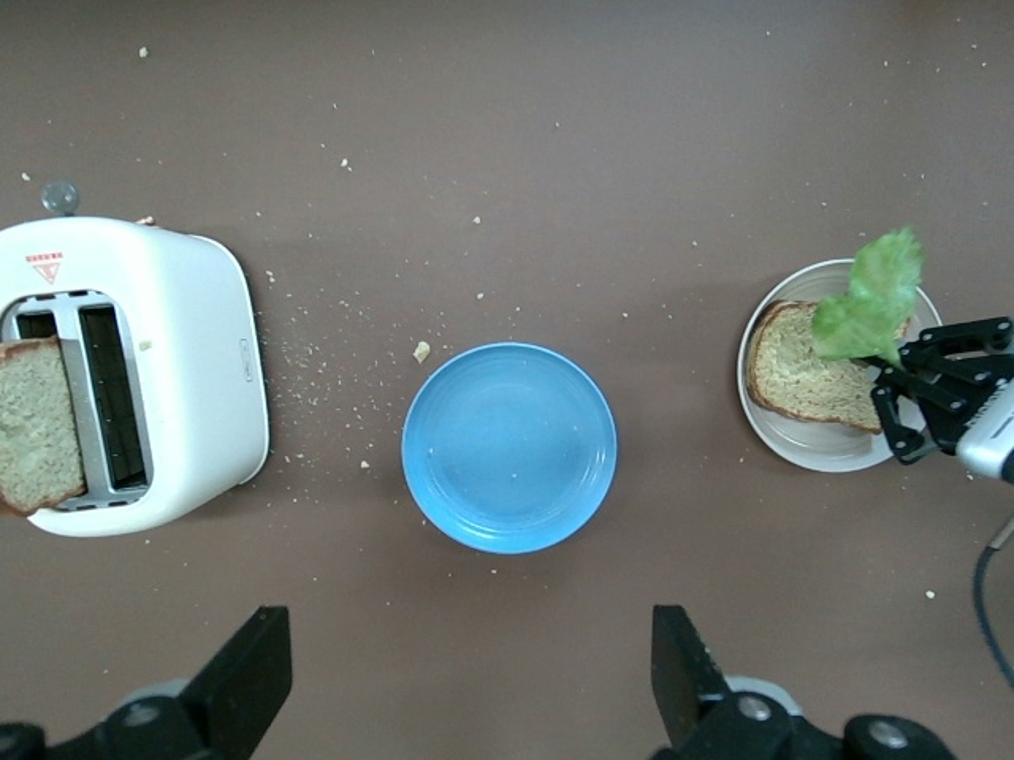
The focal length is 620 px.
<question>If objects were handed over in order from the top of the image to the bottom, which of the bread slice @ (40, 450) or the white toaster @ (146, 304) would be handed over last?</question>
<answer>The bread slice.</answer>
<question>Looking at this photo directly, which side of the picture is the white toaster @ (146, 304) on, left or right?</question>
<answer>Left.</answer>
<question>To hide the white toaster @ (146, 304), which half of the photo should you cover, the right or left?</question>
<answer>Left.</answer>
